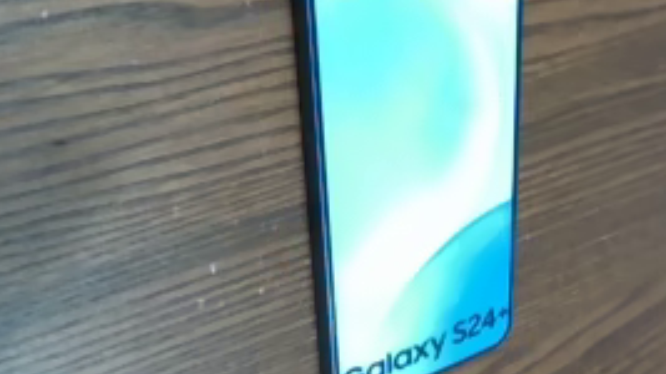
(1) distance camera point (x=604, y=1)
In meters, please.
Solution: Somewhere near 0.291 meters.
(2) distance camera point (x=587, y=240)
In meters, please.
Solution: Somewhere near 0.330 meters.
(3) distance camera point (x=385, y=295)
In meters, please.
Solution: Somewhere near 0.263 meters.
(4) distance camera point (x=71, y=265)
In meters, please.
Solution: Somewhere near 0.202 meters.
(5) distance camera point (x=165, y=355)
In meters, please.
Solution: Somewhere near 0.229 meters.
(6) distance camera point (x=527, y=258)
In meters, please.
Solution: Somewhere near 0.312 meters.
